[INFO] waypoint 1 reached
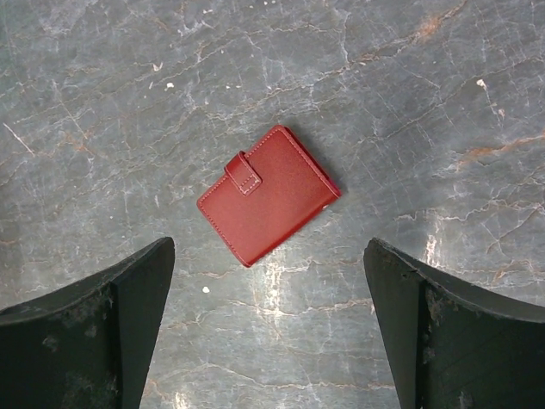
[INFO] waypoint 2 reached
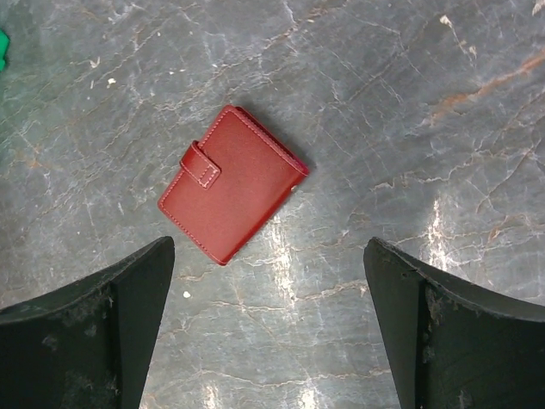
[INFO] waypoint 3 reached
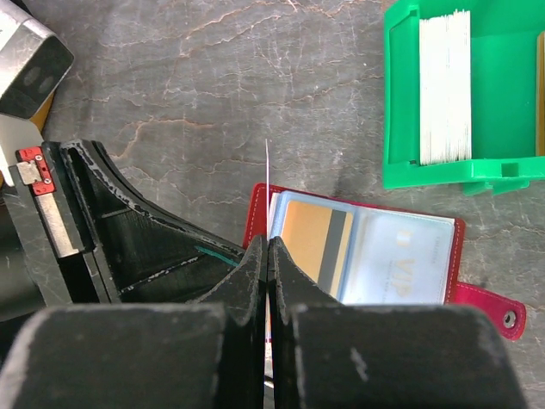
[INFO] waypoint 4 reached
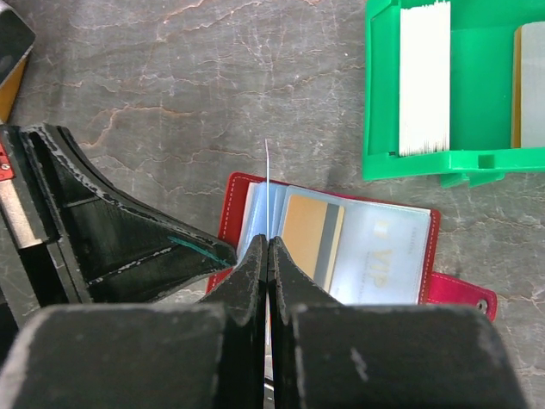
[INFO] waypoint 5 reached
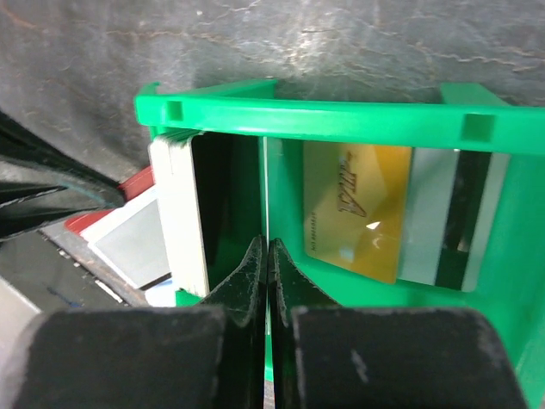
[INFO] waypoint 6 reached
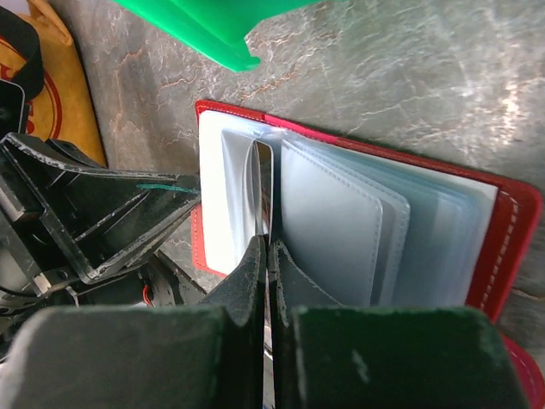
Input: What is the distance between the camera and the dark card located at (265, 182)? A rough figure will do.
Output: 0.14 m.
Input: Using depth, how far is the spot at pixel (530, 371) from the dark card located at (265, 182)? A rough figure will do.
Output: 0.10 m.
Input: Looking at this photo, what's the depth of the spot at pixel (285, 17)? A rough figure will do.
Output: 0.12 m.
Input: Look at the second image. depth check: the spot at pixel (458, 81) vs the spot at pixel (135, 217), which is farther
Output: The spot at pixel (135, 217).
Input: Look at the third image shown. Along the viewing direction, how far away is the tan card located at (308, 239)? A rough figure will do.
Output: 0.22 m.
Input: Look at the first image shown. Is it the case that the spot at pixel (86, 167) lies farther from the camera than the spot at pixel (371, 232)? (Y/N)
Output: Y.
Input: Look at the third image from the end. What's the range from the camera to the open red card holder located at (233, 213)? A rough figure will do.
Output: 0.21 m.
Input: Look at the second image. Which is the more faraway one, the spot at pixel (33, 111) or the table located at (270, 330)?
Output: The spot at pixel (33, 111).
